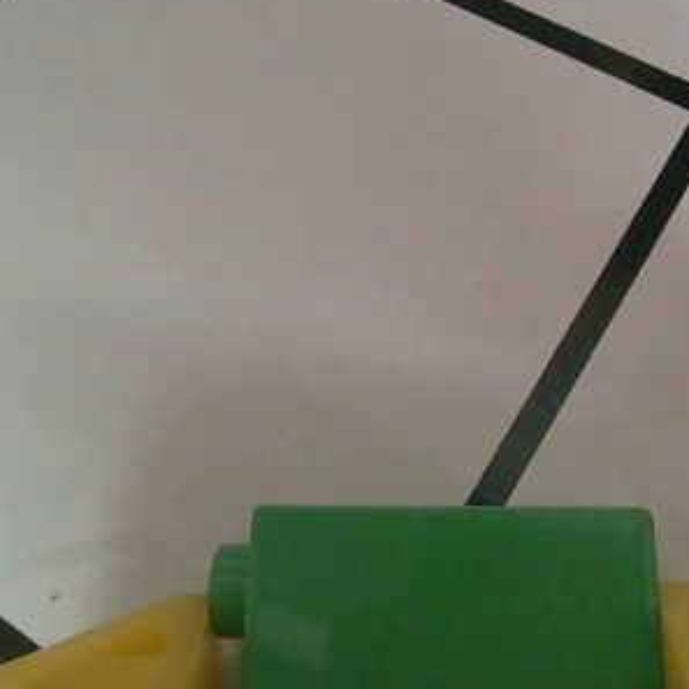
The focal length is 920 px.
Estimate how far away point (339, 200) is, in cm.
11.7
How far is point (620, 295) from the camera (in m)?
0.109
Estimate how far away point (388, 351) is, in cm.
10.9
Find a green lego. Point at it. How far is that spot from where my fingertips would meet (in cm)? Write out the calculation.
Where the fingertips would meet: at (427, 647), depth ≈ 9.3 cm
Green lego: at (451, 683), depth ≈ 7.7 cm
Forward = object depth − fingertip depth = 7.7 − 9.3 = -1.6 cm
Right of the fingertips ≈ 0.2 cm
Down from the fingertips ≈ -0.3 cm
Distance = √(forward² + right² + down²) = √((-1.6)² + 0.2² + (-0.3)²) = 1.6 cm
